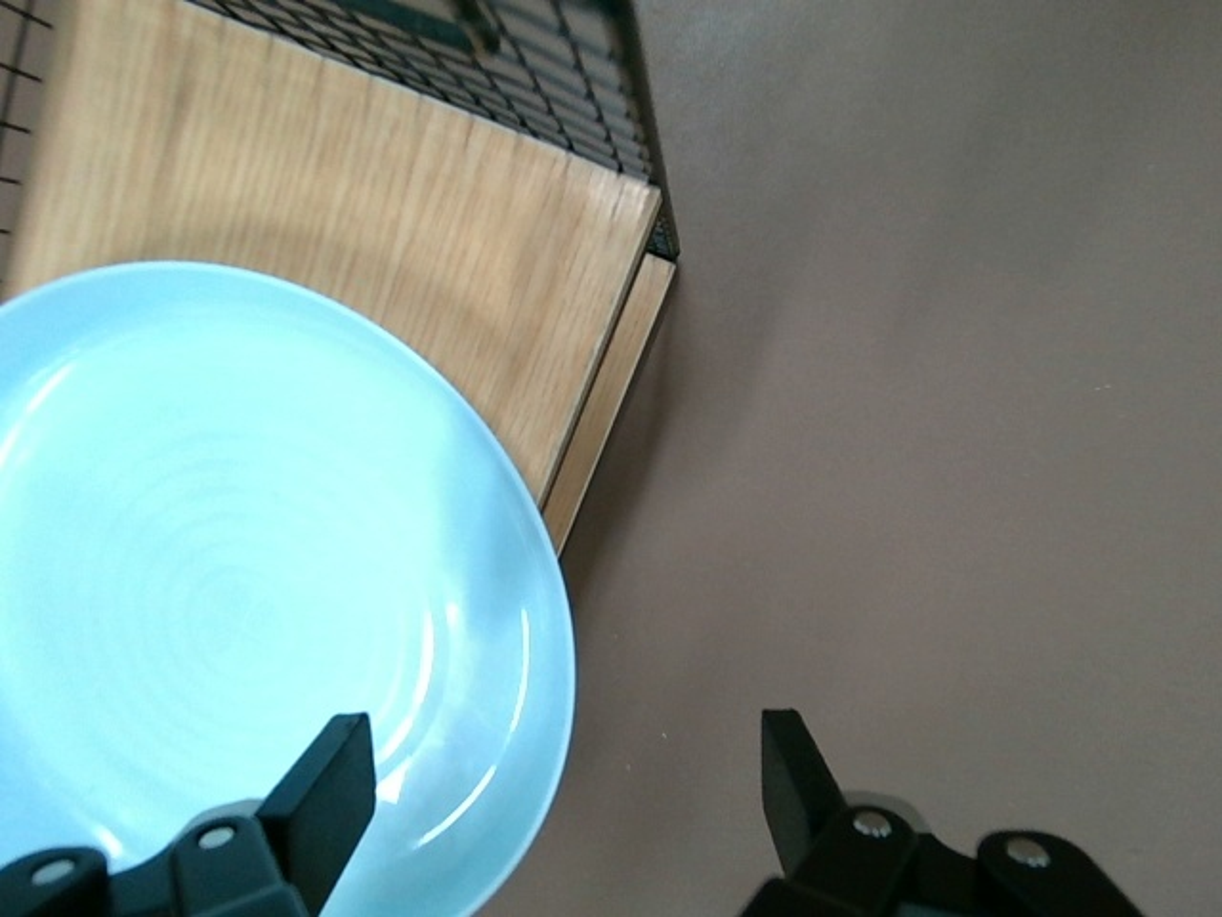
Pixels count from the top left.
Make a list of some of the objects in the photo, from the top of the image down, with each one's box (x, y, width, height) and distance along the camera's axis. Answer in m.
black wire mesh basket: [0, 0, 680, 283], 0.116 m
wooden box: [4, 0, 670, 550], 0.173 m
light blue plate: [0, 264, 575, 653], 0.185 m

